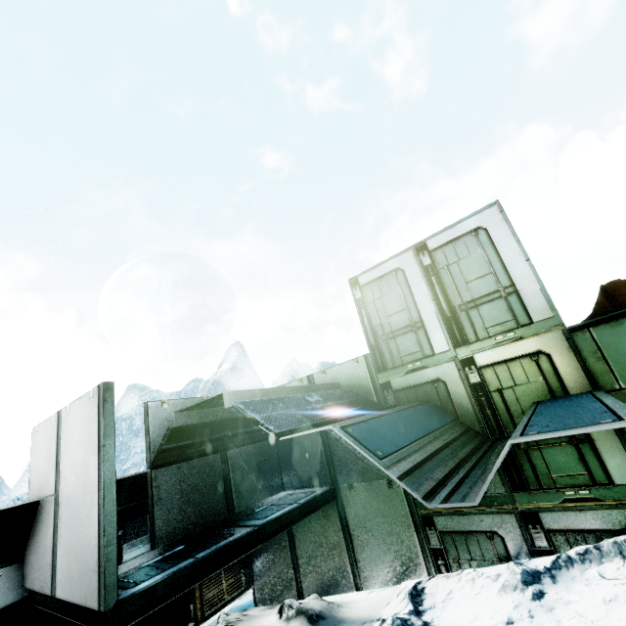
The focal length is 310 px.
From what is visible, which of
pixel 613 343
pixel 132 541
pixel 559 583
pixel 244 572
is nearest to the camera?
pixel 559 583

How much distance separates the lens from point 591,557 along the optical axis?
4.44 metres

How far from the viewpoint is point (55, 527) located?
193 inches

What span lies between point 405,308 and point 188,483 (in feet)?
19.7

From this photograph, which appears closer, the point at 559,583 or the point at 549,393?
the point at 559,583

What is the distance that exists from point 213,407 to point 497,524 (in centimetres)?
565

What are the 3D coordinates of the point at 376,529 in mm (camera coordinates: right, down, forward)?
(1360, 4670, 6746)

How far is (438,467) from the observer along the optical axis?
3.82 meters

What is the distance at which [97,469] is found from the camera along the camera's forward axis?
4238mm

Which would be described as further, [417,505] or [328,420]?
[417,505]

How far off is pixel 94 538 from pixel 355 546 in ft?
17.4

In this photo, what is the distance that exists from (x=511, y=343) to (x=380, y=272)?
10.1 ft

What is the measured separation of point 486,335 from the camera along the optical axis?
596 centimetres

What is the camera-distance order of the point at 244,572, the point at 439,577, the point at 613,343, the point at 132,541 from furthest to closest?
1. the point at 244,572
2. the point at 132,541
3. the point at 439,577
4. the point at 613,343

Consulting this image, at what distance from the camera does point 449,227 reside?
662 centimetres

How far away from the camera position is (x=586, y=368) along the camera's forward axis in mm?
5012

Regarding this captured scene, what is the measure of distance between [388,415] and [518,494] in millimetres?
2823

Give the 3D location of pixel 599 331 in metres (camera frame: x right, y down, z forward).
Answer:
(4.45, 0.28, 4.86)

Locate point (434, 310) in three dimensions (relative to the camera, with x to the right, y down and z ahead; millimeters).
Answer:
(2561, -51, 6582)

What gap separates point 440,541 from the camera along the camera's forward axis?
5.97 meters

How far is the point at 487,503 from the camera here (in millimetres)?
5582

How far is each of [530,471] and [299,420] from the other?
403 cm

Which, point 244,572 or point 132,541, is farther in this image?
point 244,572
